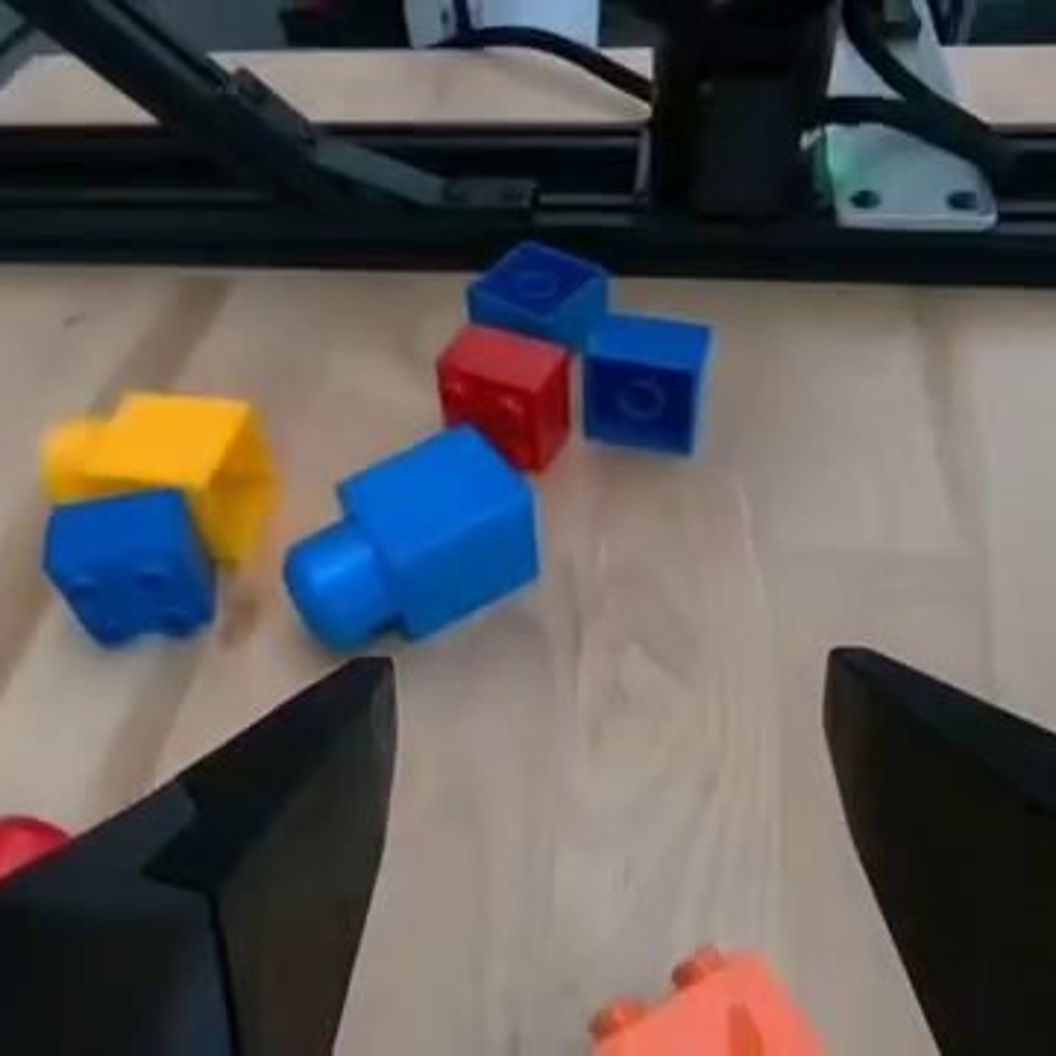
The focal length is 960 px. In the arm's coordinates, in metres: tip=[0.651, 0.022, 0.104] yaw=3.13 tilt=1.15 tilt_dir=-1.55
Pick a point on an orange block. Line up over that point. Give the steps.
Orange block: at (723, 1007)
Where the gripper would land: (612, 998)
Gap right in the image ≈ 0.017 m
Gap up in the image ≈ -0.013 m
Image right, in the arm's axes = (cos(yaw), sin(yaw)) = (cos(3.13), sin(3.13)) = (-1.000, 0.012)
Image up, in the arm's axes = (-sin(yaw), cos(yaw)) = (-0.012, -1.000)
Move = gap right × image right + gap up × image up = 0.017 × (-1.000, 0.012) + (-0.013) × (-0.012, -1.000) = (-0.017, 0.013) m
Goal = tip + move = (0.651, 0.022) + (-0.017, 0.013) = (0.634, 0.035) m
Length of the move = √((-0.017)² + 0.013²) = 0.021 m
Lined up already (within 0.02 m)? 0.021 ≥ 0.02, so no
